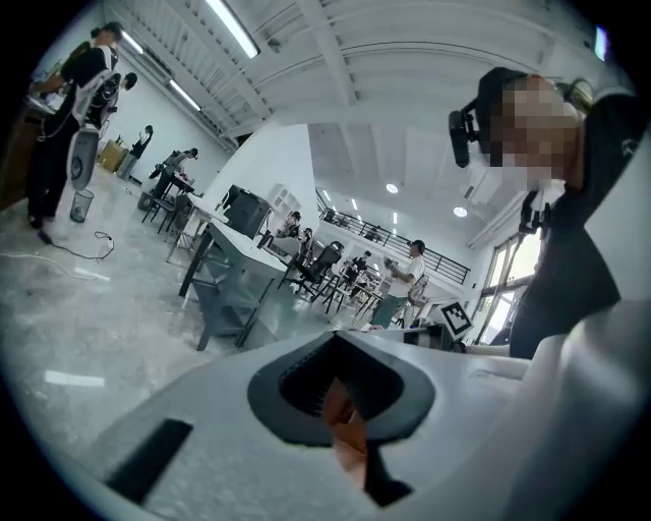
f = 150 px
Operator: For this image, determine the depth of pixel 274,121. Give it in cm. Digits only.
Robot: 211.9
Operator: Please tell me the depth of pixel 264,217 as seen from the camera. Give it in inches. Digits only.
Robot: 98.0
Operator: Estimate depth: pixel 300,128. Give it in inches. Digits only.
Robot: 127.6
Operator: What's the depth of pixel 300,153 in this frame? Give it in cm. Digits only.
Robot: 367.7
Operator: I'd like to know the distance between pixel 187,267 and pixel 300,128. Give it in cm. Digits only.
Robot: 393.0
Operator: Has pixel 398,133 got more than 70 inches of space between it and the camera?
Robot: Yep.
